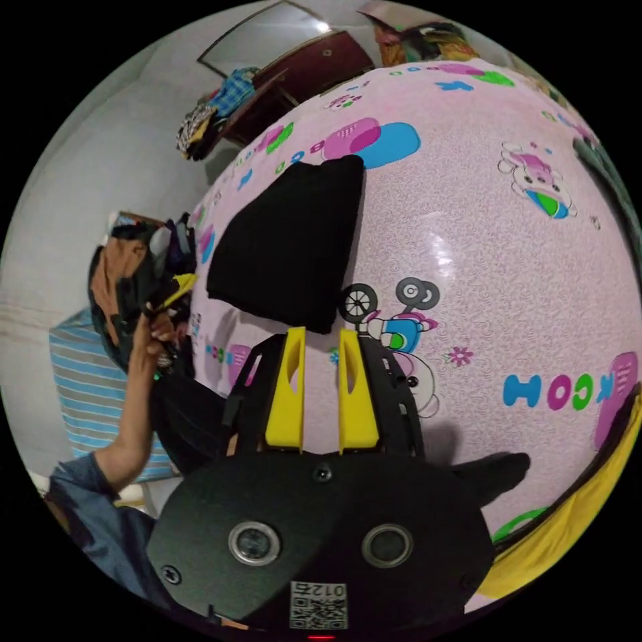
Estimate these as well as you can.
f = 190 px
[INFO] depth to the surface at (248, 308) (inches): 12
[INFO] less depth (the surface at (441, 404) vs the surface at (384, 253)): surface at (441, 404)
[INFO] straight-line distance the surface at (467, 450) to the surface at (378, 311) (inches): 9
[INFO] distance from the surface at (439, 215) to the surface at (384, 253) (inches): 4
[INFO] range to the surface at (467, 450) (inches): 6
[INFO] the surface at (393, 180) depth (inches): 9
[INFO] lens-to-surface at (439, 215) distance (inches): 8
